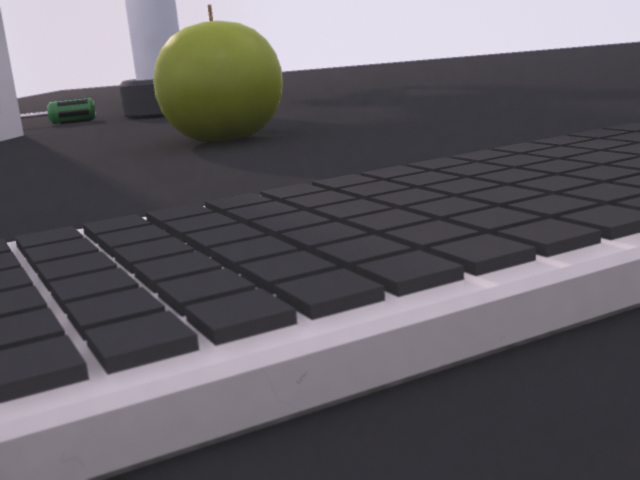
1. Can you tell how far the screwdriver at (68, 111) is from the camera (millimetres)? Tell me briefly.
The screwdriver at (68, 111) has a depth from the camera of 765 mm.
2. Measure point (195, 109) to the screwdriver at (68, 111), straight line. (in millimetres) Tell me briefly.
The vector from point (195, 109) to the screwdriver at (68, 111) has a length of 321 mm.
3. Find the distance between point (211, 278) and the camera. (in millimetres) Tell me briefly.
Measured from the camera, point (211, 278) is 171 mm away.
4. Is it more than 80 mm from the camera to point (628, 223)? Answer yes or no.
yes
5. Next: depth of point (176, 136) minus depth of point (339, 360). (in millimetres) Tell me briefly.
Compared with point (339, 360), point (176, 136) is farther from the lens by 444 mm.
